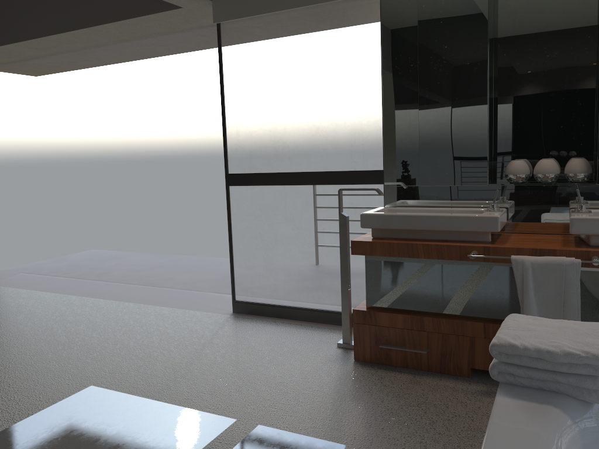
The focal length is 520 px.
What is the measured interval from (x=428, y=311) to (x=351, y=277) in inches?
245

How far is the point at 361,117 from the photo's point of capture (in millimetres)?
5972

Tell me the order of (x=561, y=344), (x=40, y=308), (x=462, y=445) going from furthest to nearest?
(x=40, y=308), (x=462, y=445), (x=561, y=344)

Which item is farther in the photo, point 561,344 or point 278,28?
point 278,28

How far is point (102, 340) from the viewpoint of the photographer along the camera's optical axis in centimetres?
353

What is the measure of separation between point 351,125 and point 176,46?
2103 millimetres

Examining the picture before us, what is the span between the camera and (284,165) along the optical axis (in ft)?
21.1

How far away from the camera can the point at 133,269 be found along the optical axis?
586cm

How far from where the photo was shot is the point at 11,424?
7.95 feet

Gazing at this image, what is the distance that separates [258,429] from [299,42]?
16.5 ft

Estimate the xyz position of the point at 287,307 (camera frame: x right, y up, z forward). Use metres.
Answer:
(-0.09, -0.65, 3.82)

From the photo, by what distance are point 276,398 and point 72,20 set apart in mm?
3593

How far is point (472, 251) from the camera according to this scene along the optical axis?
104 inches

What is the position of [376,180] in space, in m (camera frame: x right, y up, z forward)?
(0.50, 0.25, 3.39)

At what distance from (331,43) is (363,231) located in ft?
7.21

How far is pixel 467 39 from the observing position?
116 inches

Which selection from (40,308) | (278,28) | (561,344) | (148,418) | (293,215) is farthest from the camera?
(278,28)

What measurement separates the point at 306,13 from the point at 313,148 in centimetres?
419

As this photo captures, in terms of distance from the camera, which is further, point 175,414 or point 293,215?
point 293,215

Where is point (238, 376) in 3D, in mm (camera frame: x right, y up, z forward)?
(-337, -866, 2861)

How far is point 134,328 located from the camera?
3.75 meters

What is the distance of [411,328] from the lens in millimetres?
2834

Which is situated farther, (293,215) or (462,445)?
(293,215)
